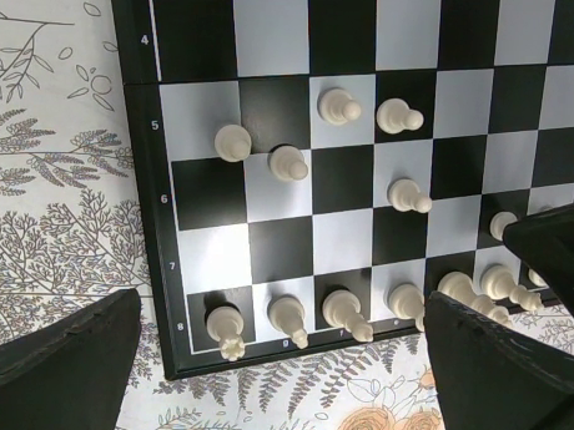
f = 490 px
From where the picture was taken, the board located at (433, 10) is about 218 millimeters away.
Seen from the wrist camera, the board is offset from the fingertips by 68 millimeters to the right.
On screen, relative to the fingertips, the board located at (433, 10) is higher.
